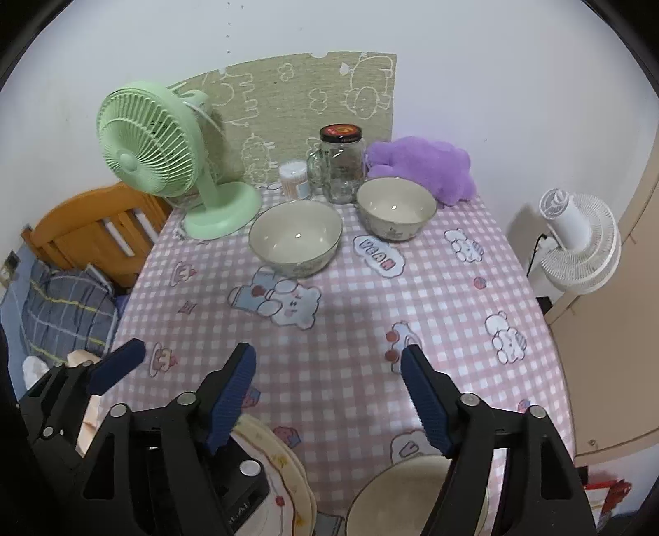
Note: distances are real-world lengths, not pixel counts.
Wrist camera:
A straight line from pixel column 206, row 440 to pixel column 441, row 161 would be 19.7 in long.
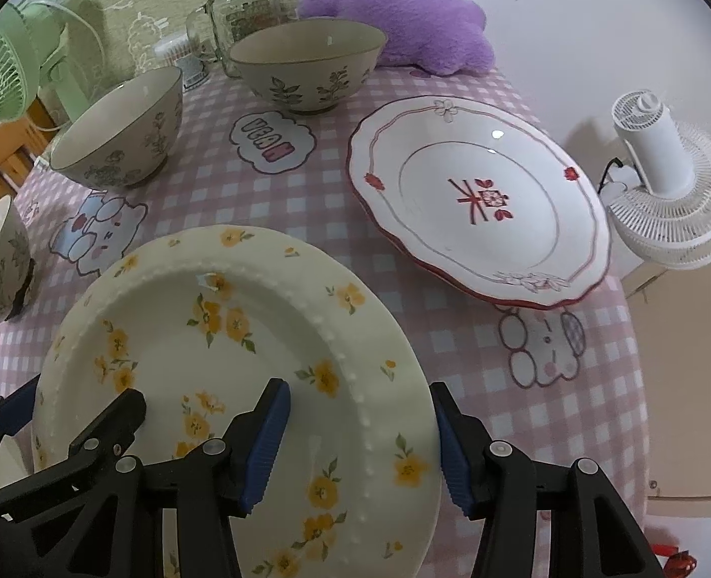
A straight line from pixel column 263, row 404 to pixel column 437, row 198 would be 6.1 in long.
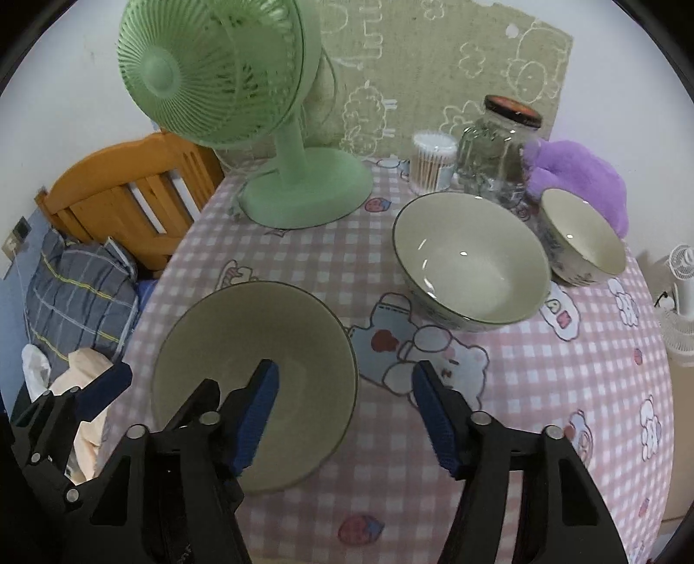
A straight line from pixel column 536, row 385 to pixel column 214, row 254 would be 13.8 in long.
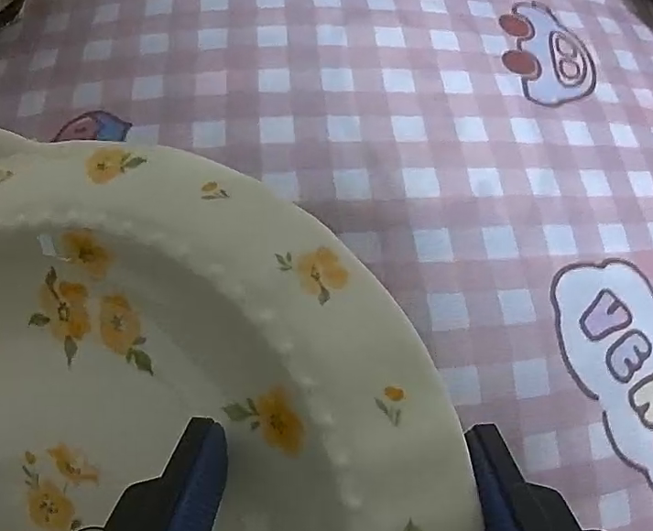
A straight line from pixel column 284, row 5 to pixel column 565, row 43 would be 5.1 in long.
